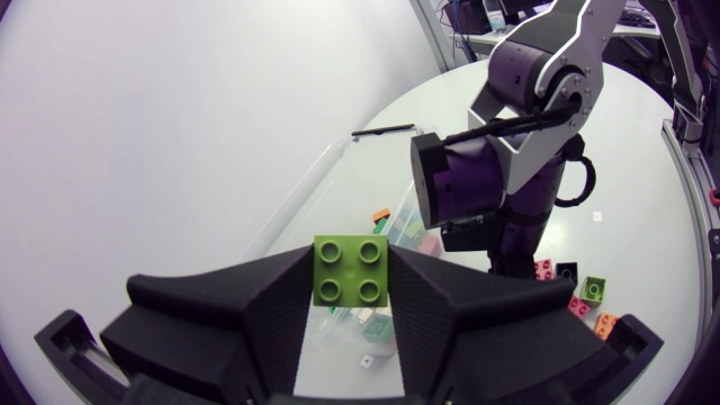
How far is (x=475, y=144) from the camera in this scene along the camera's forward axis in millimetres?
151

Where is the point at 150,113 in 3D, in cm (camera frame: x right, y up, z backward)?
(-40.3, 14.2, -38.6)

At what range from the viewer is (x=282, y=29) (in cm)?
61.0

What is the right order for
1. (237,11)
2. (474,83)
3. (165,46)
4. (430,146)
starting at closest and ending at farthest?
(430,146)
(165,46)
(237,11)
(474,83)

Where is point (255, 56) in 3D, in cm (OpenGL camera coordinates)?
(-23.8, 32.2, -56.1)

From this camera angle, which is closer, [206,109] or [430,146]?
[430,146]

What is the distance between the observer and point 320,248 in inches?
3.91

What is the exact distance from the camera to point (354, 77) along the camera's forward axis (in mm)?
834

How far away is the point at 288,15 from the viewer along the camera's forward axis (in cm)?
61.6

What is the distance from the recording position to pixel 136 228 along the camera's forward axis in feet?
1.222

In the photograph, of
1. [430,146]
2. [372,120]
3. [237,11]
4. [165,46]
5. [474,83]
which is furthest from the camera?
[372,120]

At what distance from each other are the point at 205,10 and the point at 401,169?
1.909 feet

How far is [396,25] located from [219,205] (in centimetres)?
106.4

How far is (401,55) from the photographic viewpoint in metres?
1.039

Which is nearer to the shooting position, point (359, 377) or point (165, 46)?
point (359, 377)

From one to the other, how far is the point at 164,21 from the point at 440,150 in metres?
0.616

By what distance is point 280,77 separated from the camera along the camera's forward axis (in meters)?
0.621

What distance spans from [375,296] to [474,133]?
0.105 metres

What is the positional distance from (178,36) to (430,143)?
22.92 inches

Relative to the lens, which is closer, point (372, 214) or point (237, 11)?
point (372, 214)

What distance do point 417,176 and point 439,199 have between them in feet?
0.082

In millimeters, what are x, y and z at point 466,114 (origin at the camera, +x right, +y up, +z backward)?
(306, 181, -601)

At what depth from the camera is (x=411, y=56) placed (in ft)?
3.621
